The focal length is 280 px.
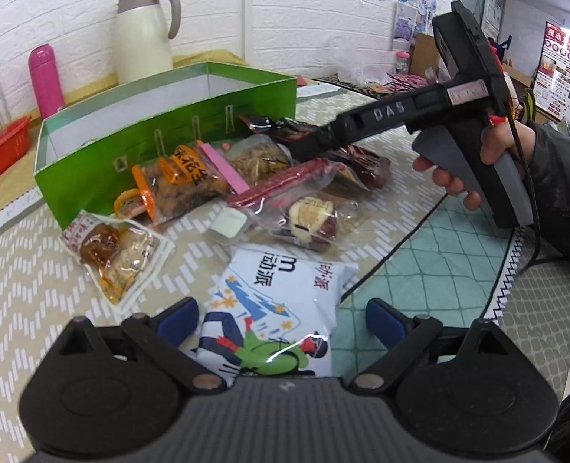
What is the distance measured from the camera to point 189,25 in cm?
53.6

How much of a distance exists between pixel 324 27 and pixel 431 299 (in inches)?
40.18

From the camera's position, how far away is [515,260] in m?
0.184

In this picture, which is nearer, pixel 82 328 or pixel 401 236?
pixel 82 328

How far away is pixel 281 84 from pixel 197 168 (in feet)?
0.488

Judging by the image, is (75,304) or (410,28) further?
(410,28)

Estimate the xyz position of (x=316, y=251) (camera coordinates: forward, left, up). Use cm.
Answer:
(18.6, -2.1, -1.4)

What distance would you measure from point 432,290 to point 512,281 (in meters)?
0.089

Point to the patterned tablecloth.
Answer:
[28,283]

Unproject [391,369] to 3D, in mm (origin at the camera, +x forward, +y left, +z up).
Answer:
(62, -28, -36)

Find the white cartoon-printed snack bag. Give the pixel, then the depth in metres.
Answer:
(277,302), 0.133 metres

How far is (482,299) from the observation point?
15.7 cm

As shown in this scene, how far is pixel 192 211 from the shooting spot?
8.43 inches

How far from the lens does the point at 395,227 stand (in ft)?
0.682

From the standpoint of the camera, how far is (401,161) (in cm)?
28.6

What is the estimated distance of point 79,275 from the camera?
162 millimetres

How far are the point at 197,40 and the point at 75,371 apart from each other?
30.78 inches

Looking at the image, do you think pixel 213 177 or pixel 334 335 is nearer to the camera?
pixel 334 335

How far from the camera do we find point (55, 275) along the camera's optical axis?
0.160 metres
